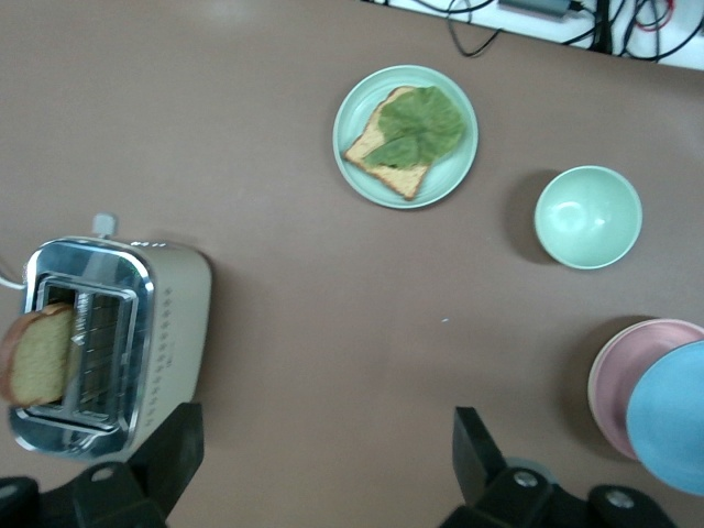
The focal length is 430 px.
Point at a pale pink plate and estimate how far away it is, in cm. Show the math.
Pixel: (639, 345)
Opposite edges: (602, 432), (666, 319)
Apparent span = √((666 − 602)² + (432 − 319)²) = 130 px
Real span ≈ 18.0 cm
Distance from the camera = focal length × real span / apparent span = 430 × 18.0 / 130 = 59.5 cm
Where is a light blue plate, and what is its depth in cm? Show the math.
Pixel: (448, 171)
Opposite edges: (354, 188), (456, 85)
Apparent span = √((456 − 354)² + (188 − 85)²) = 145 px
Real span ≈ 20.2 cm
Distance from the camera = focal length × real span / apparent span = 430 × 20.2 / 145 = 59.9 cm
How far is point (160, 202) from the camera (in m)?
0.642
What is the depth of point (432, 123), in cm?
58.7
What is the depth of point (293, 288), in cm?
63.4
